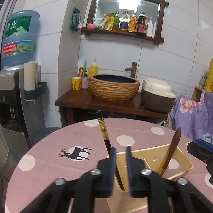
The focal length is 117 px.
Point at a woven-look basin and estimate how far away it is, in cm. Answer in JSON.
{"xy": [114, 87], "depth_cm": 70.8}
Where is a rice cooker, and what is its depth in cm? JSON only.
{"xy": [157, 95], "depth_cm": 67.1}
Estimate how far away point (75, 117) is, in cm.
82.1
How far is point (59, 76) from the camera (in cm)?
71.7
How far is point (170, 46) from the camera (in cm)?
92.3
